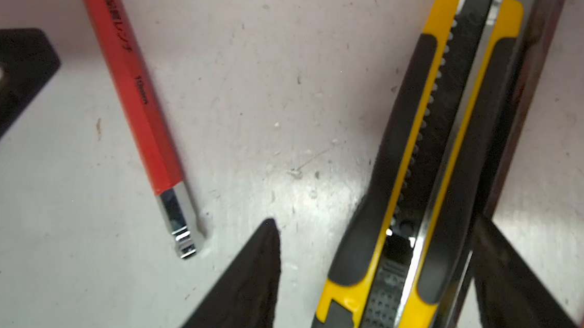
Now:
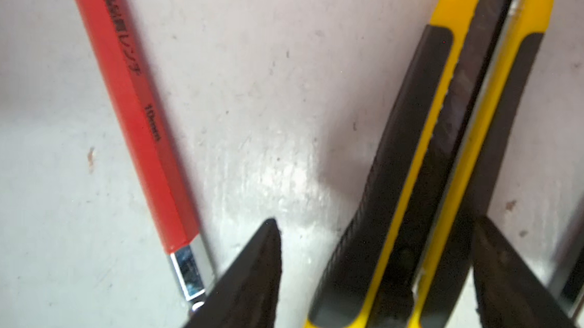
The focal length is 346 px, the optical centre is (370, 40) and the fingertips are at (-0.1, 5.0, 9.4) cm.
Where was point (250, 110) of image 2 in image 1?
[217, 75]
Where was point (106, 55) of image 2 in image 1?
[105, 39]
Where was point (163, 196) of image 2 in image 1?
[152, 148]
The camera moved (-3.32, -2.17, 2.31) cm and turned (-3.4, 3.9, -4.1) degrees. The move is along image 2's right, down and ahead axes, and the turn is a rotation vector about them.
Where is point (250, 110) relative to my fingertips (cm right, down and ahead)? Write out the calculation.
Match in image 1: (217, 75)
Lens distortion: small
With the camera's turn undone = (217, 75) rotated by (3.4, -3.9, 4.1) degrees = (187, 43)
Disparity in y = 43 − 110 = -67 px
Pixels from centre = 43 − 40 = 3 px
Depth = (focal length × move down − pixels from centre × move ahead) / disparity = (346 × (-2.17) − 3 × 2.31) / (-67) = (-750.82 − 6.93) / (-67) = -757.75 / (-67) = 11.3 cm
Right of the camera ≈ -3.9 cm
Down from the camera ≈ 2.1 cm
Offset = (right, down, depth) − fingertips = (-3.9, 2.1, 11.3) − (-0.1, 5.0, 9.4) = (-3.8, -2.9, 1.9) cm
Between the fingers? no
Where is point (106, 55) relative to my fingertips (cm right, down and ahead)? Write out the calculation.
Match in image 1: (105, 39)
Lens distortion: small
With the camera's turn undone = (105, 39) rotated by (3.4, -3.9, 4.1) degrees = (66, -3)
Disparity in y = -3 − 55 = -58 px
Pixels from centre = -3 − 40 = -43 px
Depth = (focal length × move down − pixels from centre × move ahead) / disparity = (346 × (-2.17) − (-43) × 2.31) / (-58) = (-750.82 − (-99.33)) / (-58) = -651.49 / (-58) = 11.2 cm
Right of the camera = (x − centre x) × depth / focal length = (106 − 370) × 11.2 / 346 = -8.5 cm
Down from the camera = (y − centre y) × depth / focal length = (55 − 40) × 11.2 / 346 = 0.5 cm
Offset = (right, down, depth) − fingertips = (-8.5, 0.5, 11.2) − (-0.1, 5.0, 9.4) = (-8.4, -4.5, 1.8) cm
Between the fingers? no
